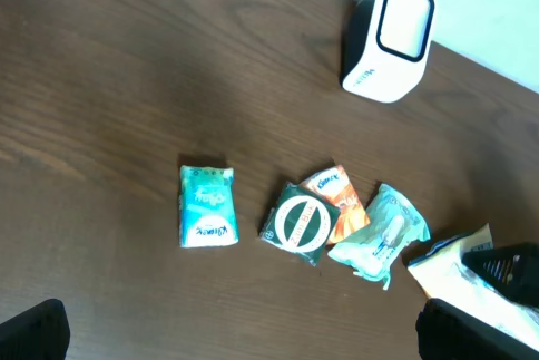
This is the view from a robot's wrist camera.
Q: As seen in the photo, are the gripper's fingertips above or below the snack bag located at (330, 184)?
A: below
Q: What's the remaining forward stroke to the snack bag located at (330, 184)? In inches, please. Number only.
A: 11.1
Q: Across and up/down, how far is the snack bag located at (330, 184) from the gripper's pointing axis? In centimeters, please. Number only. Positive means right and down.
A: [9.6, 9.1]
